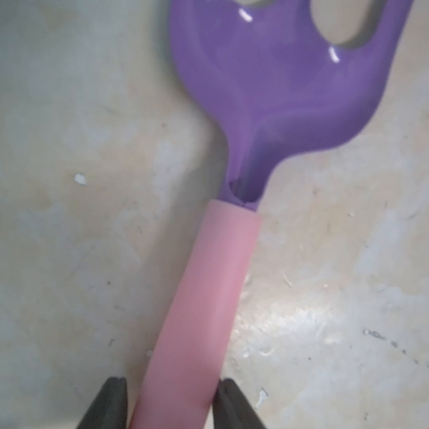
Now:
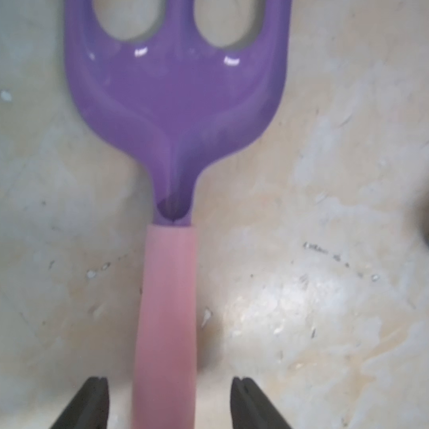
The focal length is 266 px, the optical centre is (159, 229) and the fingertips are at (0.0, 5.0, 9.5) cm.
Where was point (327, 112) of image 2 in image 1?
[395, 206]
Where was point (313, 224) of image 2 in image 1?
[374, 311]
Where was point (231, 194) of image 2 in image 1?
[295, 280]
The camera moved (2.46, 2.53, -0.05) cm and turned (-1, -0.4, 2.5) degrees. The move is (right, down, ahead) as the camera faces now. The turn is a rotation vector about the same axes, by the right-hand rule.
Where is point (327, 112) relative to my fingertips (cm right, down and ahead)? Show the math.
Same point in image 1: (395, 206)
Lens distortion: small
Without the rotation = (395, 206) rotated by (1, 0.4, -2.5) degrees = (397, 191)
Shift in y = 191 - 112 = 79 px
Pixels from centre = 191 - 229 = -38 px
Depth = (focal length * move down - pixels from centre * move ahead) / shift = (266 * 2.53 - (-38) * (-0.05)) / 79 = (672.98 - 1.9) / 79 = 671.08 / 79 = 8.5 cm
Right of the camera ≈ 5.4 cm
Down from the camera ≈ -3.5 cm
From the fingertips = (right, down, depth) - fingertips = (5.4, -3.5, 8.5) - (0.0, 5.0, 9.5) = (5.4, -8.5, -1.0) cm
Is that point where the fingertips would close? no
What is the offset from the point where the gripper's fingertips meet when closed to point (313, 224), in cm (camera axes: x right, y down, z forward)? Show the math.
Same point in image 1: (374, 311)
Lens distortion: small, but non-square pixels can throw off triangulation
Estimated depth ≈ 10.0 cm
Right of the camera = (x - centre x) * depth / focal length = (313 - 159) * 10.0 / 266 = 5.8 cm
Down from the camera = (y - centre y) * depth / focal length = (224 - 229) * 10.0 / 266 = -0.2 cm
From the fingertips = (right, down, depth) - fingertips = (5.8, -0.2, 10.0) - (0.0, 5.0, 9.5) = (5.8, -5.2, 0.5) cm
Is that point where the fingertips would close? no
